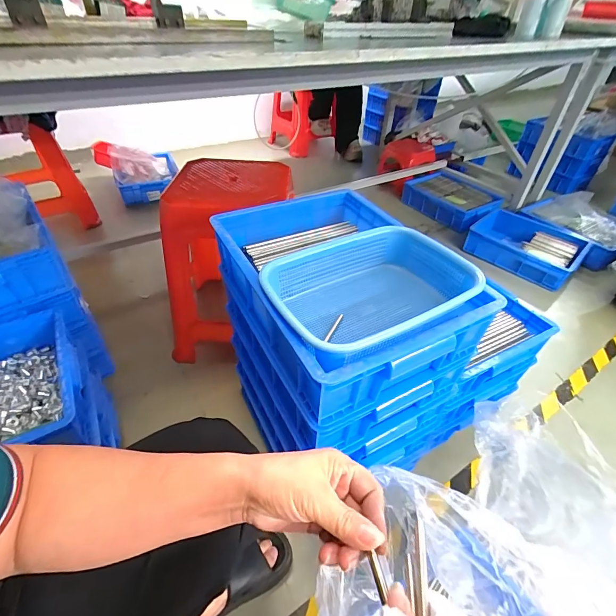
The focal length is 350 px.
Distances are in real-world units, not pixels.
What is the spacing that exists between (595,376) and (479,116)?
2.088 metres

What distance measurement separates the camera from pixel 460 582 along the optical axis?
52.1cm

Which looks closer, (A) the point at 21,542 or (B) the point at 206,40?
(A) the point at 21,542

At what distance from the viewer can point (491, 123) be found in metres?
2.318

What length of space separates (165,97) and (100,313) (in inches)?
37.09

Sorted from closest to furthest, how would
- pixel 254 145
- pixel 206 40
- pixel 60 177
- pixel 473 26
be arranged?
pixel 206 40
pixel 473 26
pixel 60 177
pixel 254 145

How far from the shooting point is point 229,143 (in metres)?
2.356

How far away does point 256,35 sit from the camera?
0.683 m

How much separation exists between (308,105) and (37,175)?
4.747 feet

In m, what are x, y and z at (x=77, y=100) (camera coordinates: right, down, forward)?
(-0.363, -0.327, 0.547)

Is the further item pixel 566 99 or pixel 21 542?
pixel 566 99

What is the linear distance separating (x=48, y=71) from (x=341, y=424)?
1.873 feet

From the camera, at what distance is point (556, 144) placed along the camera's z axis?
1614 mm

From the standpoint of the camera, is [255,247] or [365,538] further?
[255,247]

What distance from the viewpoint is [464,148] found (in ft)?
6.991

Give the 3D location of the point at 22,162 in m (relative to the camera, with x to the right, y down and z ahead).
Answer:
(-1.351, -0.688, 1.637)

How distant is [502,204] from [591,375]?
95.9 cm

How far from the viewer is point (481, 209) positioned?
1.638m

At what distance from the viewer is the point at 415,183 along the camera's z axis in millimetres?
1872

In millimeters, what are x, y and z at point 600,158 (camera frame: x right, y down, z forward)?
(1650, -843, 1956)

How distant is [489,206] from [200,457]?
69.37 inches

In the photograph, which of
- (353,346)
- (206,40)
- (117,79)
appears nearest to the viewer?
(353,346)

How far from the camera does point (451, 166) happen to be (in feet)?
6.768
